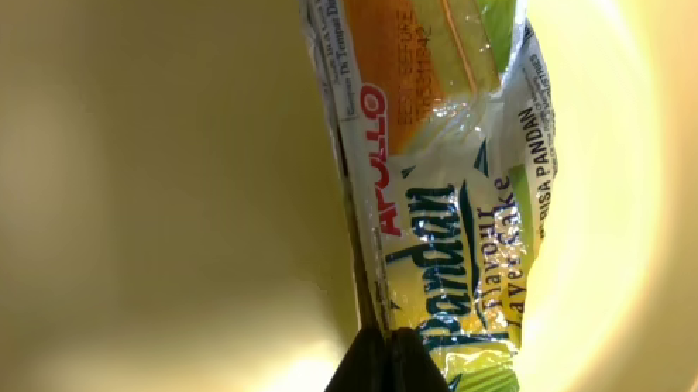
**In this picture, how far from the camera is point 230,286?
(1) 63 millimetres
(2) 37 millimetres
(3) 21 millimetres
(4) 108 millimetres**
(4)

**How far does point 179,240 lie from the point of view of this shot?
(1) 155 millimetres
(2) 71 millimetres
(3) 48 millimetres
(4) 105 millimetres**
(4)

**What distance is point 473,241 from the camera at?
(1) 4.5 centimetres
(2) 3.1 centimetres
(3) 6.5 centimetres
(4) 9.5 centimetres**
(4)

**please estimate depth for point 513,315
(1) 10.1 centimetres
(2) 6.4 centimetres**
(1)

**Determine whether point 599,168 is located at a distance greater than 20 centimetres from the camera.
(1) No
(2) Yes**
(1)

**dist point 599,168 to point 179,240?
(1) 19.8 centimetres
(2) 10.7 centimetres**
(2)

